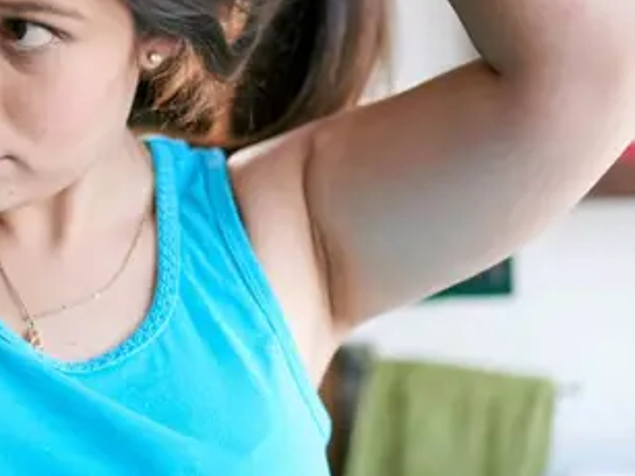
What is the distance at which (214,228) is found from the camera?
28.9 inches

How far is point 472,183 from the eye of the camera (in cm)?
69

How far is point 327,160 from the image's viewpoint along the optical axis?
74 centimetres

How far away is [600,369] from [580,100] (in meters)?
1.02

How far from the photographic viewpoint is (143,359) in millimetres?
684

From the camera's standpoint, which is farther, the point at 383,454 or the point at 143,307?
the point at 383,454

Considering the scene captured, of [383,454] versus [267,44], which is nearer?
[267,44]

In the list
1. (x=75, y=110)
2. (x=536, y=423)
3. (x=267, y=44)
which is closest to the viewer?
(x=75, y=110)

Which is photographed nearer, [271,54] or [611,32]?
[611,32]

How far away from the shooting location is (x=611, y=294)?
1635 mm

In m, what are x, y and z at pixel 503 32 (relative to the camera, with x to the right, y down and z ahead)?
(0.09, -0.10, 0.67)

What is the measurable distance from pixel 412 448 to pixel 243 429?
911 millimetres

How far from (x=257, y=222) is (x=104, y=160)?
9 cm

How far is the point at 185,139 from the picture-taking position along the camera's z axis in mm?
898

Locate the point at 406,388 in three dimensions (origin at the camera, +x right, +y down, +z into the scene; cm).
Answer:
(10, 18, 161)

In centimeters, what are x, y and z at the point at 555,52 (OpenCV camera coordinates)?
(11, -9, 66)

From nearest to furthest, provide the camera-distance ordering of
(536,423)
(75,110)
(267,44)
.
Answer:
(75,110)
(267,44)
(536,423)

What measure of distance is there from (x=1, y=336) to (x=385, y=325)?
1018 mm

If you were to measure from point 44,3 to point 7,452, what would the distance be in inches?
8.5

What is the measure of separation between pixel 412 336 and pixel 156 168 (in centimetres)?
93

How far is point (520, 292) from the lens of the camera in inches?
64.7

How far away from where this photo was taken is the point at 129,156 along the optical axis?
30.1 inches

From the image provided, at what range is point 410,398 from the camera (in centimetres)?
160
